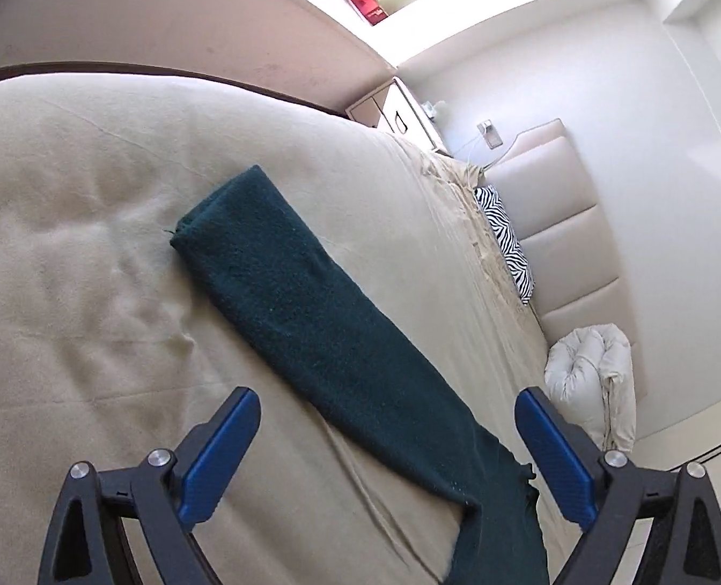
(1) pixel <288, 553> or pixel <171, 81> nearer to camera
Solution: pixel <288, 553>
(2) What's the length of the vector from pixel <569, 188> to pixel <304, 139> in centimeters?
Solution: 175.4 centimetres
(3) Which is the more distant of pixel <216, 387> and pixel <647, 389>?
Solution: pixel <647, 389>
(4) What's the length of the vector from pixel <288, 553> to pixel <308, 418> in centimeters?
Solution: 8.1 centimetres
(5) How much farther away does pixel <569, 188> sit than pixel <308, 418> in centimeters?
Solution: 131.1 centimetres
